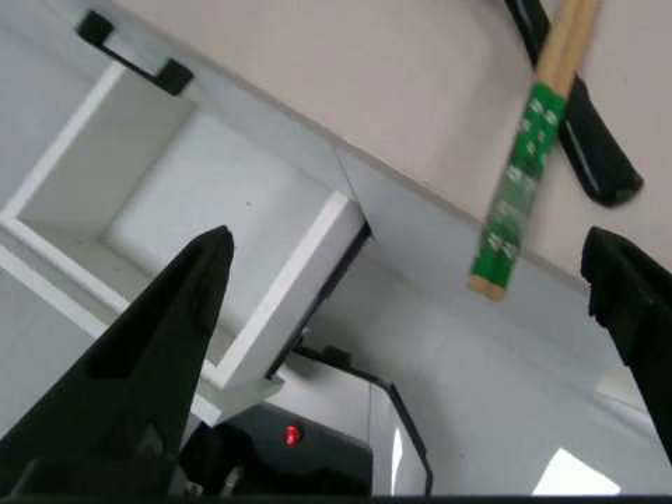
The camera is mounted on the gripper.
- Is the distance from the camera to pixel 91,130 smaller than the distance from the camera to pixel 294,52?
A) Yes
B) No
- B) No
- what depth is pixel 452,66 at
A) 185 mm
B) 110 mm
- A) 185 mm
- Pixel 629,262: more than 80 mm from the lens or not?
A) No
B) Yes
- B) Yes
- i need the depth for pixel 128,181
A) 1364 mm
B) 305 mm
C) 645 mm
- C) 645 mm
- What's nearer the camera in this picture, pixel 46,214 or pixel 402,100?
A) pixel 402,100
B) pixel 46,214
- A) pixel 402,100
